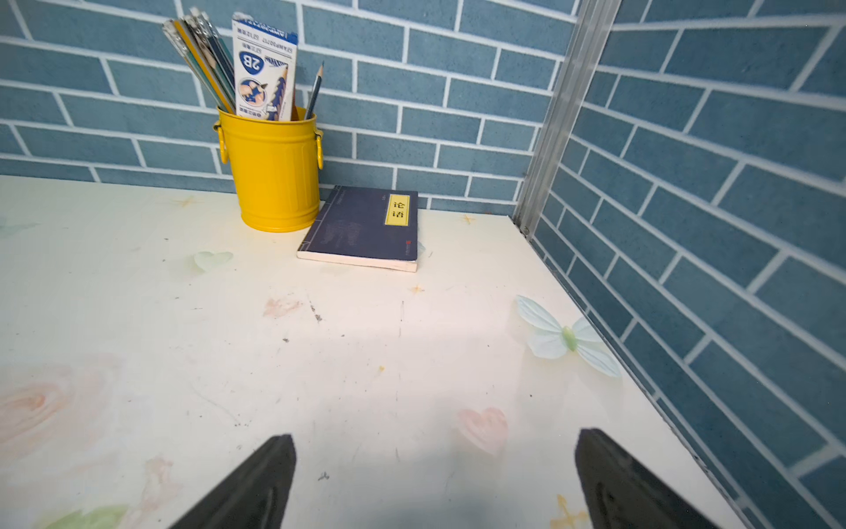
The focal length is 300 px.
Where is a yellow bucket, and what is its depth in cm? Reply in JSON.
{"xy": [271, 151], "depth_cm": 31.5}
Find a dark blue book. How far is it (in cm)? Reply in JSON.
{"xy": [362, 230], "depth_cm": 37.5}
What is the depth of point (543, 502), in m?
0.183
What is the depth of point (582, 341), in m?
0.301
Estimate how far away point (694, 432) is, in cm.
27.6
